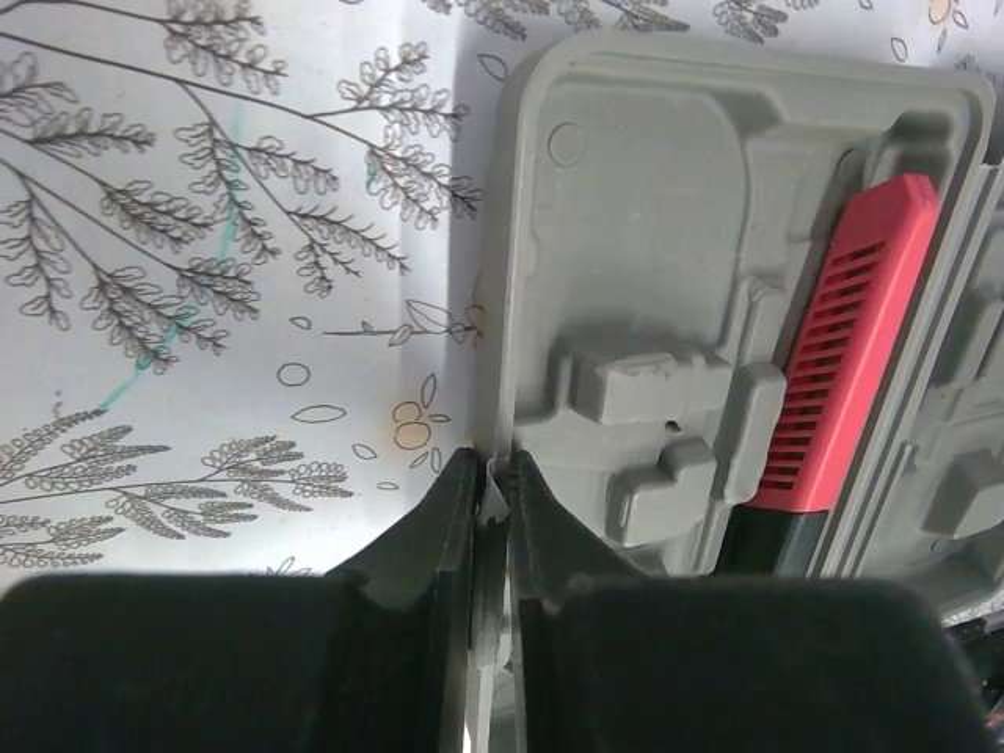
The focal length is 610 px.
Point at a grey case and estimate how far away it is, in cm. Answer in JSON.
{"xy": [675, 176], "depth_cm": 13.6}
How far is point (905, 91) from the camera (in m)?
0.136
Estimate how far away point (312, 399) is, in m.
0.134
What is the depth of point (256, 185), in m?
0.112
